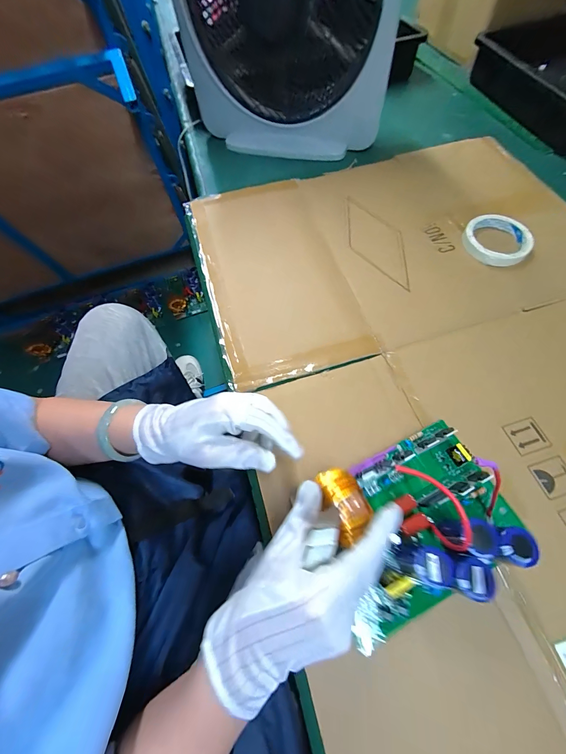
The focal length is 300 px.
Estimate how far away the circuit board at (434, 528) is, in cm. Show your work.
Endpoints: (304, 564), (500, 475)
Real size: about 20.6 cm
Apparent size = sqrt((500 - 304)^2 + (564 - 475)^2) = 215 px
Depth = focal length * real size / apparent size = 300 * 20.6 / 215 = 28.7 cm
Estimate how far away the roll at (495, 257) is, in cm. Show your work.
Endpoints: (462, 240), (534, 240)
Real size: about 11.2 cm
Apparent size = 534 - 462 = 72 px
Depth = focal length * real size / apparent size = 300 * 11.2 / 72 = 46.7 cm
